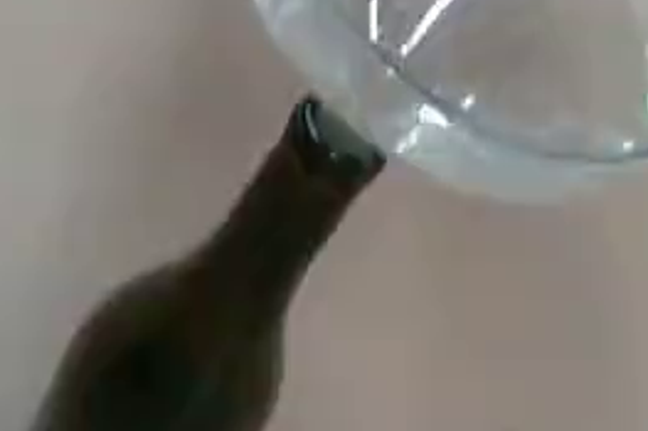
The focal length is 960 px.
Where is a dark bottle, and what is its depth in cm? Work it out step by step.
Location: (166, 380)
Edges: (137, 279), (273, 405)
Size in pixels = √((273 − 137)² + (405 − 279)²) = 185 px
True size ≈ 6.8 cm
Distance from the camera = focal length × true size / size in pixels = 960 × 6.8 / 185 = 35.3 cm
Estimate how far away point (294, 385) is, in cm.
54.4
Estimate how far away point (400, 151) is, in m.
0.202
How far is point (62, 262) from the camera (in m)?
0.522
